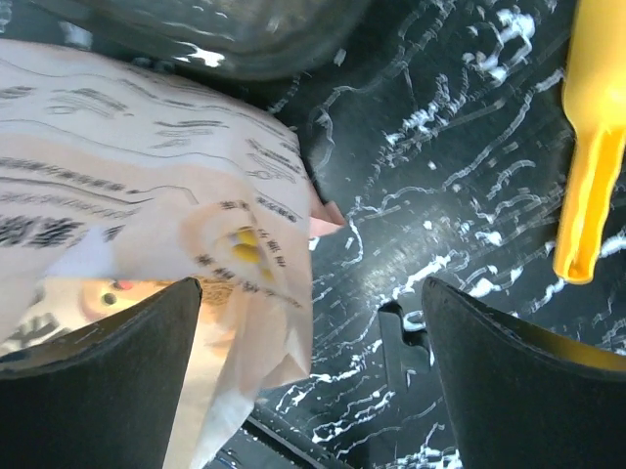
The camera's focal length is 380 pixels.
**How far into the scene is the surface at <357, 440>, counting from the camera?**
It's roughly 0.428 m from the lens.

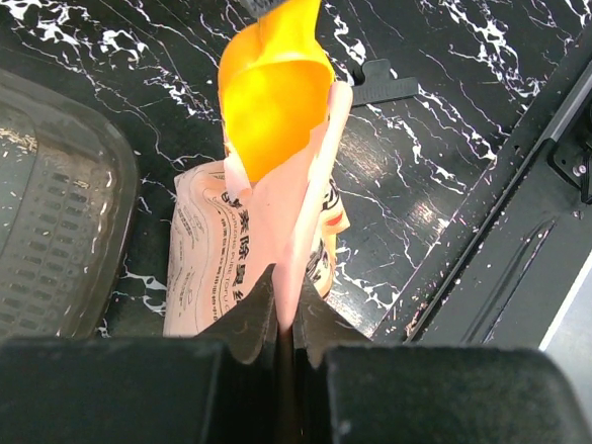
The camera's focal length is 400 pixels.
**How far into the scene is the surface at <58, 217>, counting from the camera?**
It's roughly 0.271 m from the lens.

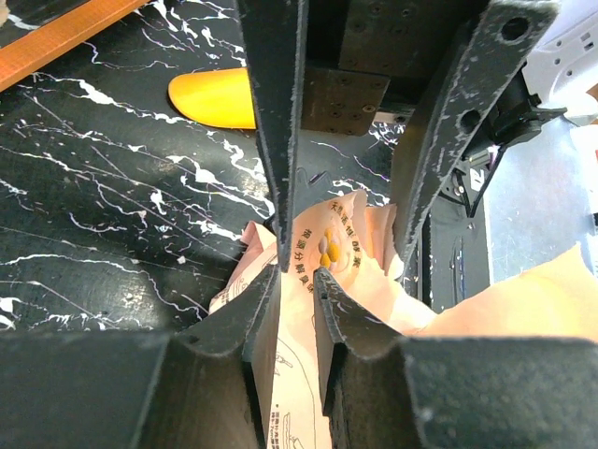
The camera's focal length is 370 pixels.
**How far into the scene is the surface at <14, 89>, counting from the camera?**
It's roughly 0.272 m from the lens.

